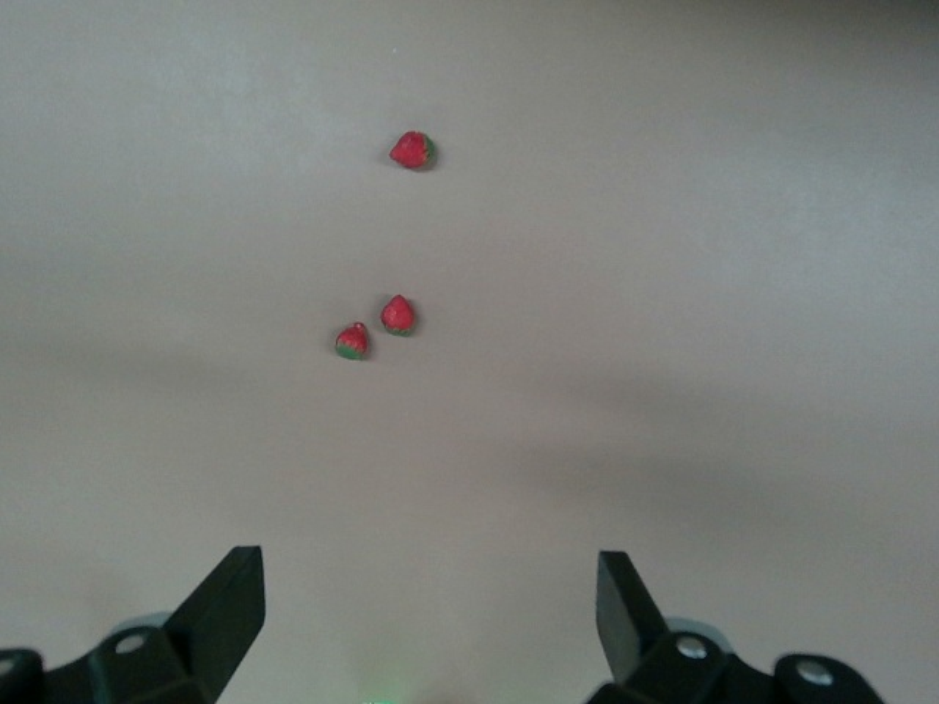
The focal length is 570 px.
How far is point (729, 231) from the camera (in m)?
0.546
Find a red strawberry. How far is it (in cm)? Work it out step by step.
Pixel: (415, 150)
Endpoints: (404, 166), (425, 135)
Apparent size = sqrt((425 - 404)**2 + (166 - 135)**2) = 37 px
Physical size ~ 3.4 cm
Depth = focal length * physical size / apparent size = 570 * 3.4 / 37 = 52.4 cm
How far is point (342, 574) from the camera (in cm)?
63.6
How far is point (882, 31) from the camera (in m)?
0.505
